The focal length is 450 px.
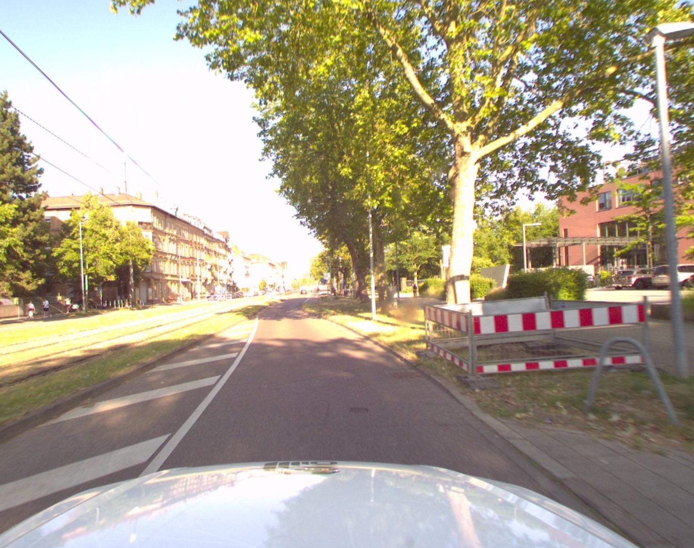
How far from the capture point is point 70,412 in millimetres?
5607

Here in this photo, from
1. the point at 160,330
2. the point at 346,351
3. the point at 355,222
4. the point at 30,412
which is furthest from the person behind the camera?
the point at 355,222

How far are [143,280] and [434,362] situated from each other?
69414 millimetres

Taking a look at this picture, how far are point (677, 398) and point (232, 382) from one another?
6071 mm

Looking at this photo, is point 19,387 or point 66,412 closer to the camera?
point 66,412

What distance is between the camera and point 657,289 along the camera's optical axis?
3569 cm

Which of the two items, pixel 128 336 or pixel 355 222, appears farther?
pixel 355 222

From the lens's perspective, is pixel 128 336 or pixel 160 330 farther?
pixel 160 330

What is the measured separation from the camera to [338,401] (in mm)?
6372

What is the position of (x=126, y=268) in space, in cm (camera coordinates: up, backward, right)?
(78, -6228, -3207)

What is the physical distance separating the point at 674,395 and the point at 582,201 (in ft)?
40.9

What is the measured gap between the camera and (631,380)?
6.44 metres

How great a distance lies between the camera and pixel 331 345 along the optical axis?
13.2 meters

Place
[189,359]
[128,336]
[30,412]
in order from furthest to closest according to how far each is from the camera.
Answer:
[128,336] > [189,359] > [30,412]

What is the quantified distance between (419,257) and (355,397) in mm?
63421

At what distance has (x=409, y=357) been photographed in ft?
32.3

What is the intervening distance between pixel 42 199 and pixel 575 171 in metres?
44.3

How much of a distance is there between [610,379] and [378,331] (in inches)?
364

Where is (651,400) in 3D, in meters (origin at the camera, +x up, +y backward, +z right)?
(-1.42, -5.55, 3.40)

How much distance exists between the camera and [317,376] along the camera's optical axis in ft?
27.1

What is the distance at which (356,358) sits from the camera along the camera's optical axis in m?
10.6

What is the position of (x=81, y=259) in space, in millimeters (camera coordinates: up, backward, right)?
(1446, -41184, -25753)

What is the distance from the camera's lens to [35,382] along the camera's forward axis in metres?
7.67
